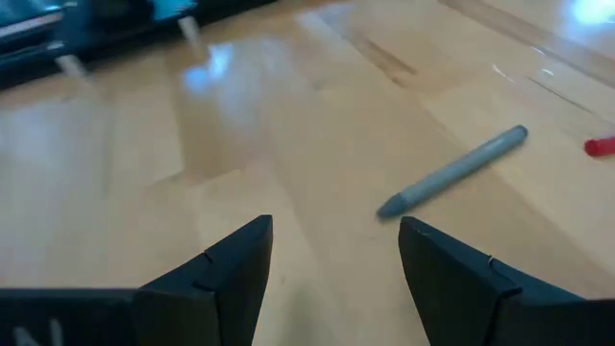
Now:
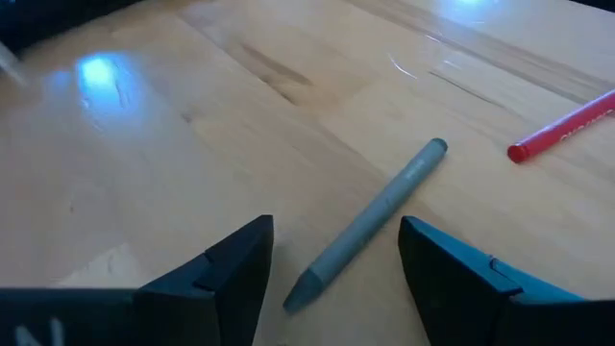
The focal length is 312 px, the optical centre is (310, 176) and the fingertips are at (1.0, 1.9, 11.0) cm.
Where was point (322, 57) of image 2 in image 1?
[430, 55]
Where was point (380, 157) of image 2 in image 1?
[467, 136]
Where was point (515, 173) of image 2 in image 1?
[587, 163]
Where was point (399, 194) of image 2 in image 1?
[476, 161]
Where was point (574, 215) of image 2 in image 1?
out of view
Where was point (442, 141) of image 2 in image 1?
[524, 128]
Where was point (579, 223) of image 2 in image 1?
out of view
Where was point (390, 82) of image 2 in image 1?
[488, 81]
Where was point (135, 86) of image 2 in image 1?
[279, 60]
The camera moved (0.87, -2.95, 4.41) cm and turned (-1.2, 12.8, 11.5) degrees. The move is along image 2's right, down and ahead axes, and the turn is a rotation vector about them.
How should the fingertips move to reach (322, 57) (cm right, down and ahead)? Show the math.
Match in image 1: (430, 55)
Lens distortion: small
Corrected for the turn = (430, 55) rotated by (1.2, -12.8, -11.5) degrees = (331, 40)
Disparity in y = 40 - 57 = -17 px
Pixels from centre = 40 - 176 = -136 px
Depth = (focal length * move down - pixels from centre * move ahead) / disparity = (312 * (-2.95) - (-136) * 4.41) / (-17) = (-920.4 - (-599.76)) / (-17) = -320.64 / (-17) = 18.9 cm
Right of the camera = (x - centre x) * depth / focal length = (322 - 310) * 18.9 / 312 = 0.7 cm
Down from the camera = (y - centre y) * depth / focal length = (57 - 176) * 18.9 / 312 = -7.2 cm
Offset = (right, down, depth) - fingertips = (0.7, -7.2, 18.9) - (1.0, 1.9, 11.0) = (-0.3, -9.1, 7.9) cm
Would the fingertips close on that exact spot? no
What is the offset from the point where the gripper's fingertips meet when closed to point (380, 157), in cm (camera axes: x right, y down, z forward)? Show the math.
Match in image 1: (467, 136)
Lens distortion: small
Corrected for the turn = (467, 136) rotated by (1.2, -12.8, -11.5) degrees = (378, 111)
Disparity in y = 111 - 157 = -46 px
Pixels from centre = 111 - 176 = -65 px
Depth = (focal length * move down - pixels from centre * move ahead) / disparity = (312 * (-2.95) - (-65) * 4.41) / (-46) = (-920.4 - (-286.65)) / (-46) = -633.75 / (-46) = 13.8 cm
Right of the camera = (x - centre x) * depth / focal length = (380 - 310) * 13.8 / 312 = 3.1 cm
Down from the camera = (y - centre y) * depth / focal length = (157 - 176) * 13.8 / 312 = -0.8 cm
Offset = (right, down, depth) - fingertips = (3.1, -0.8, 13.8) - (1.0, 1.9, 11.0) = (2.1, -2.7, 2.8) cm
Would the fingertips close on that exact spot? no
